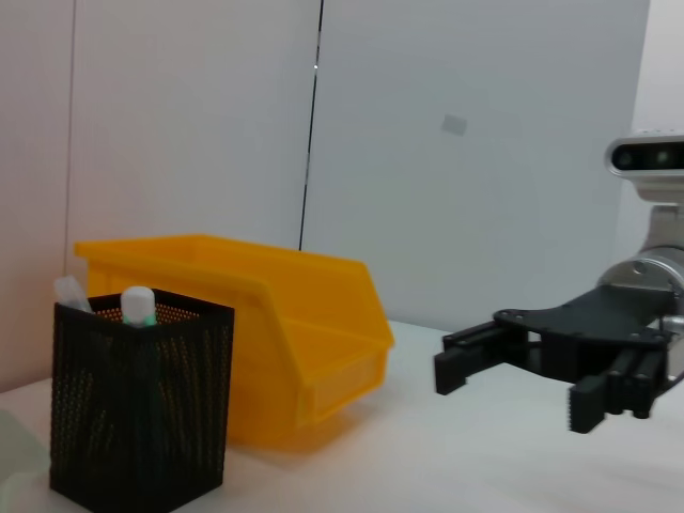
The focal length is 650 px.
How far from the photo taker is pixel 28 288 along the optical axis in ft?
1.738

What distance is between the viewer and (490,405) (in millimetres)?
572

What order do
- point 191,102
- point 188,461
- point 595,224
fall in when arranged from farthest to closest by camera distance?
point 595,224
point 191,102
point 188,461

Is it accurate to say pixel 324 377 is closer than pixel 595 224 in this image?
Yes

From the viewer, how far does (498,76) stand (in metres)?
0.794

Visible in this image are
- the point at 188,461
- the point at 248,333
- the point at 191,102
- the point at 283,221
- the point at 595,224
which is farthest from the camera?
the point at 283,221

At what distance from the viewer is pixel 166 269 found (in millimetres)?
453

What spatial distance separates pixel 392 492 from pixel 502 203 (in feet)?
1.590

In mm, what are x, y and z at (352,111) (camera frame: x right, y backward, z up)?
(23, -864, 195)

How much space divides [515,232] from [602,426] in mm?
308

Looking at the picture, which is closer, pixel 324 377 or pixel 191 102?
pixel 324 377

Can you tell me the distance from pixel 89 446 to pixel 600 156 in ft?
2.095

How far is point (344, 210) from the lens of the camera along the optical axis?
2.893ft

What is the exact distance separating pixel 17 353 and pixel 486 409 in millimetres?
390

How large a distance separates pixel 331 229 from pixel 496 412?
0.402 meters

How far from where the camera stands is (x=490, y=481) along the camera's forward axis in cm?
43.3

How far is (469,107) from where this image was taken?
2.656 ft

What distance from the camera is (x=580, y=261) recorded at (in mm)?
780

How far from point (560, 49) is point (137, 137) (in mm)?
491

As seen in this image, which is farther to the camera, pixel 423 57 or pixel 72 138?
pixel 423 57

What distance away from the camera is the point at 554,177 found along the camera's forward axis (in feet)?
2.568

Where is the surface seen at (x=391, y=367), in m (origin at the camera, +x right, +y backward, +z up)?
(0.057, -0.650, -0.109)

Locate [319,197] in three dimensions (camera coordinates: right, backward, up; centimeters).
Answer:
(-2.2, -89.4, 8.5)
